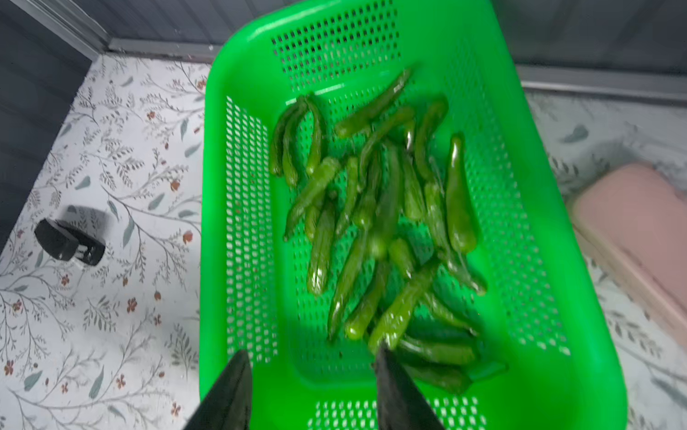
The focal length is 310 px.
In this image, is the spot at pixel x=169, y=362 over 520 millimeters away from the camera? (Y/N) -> N
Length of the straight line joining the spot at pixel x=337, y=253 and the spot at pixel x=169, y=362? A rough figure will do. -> 225 millimeters
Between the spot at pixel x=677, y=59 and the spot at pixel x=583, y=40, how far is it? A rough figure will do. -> 85 millimeters
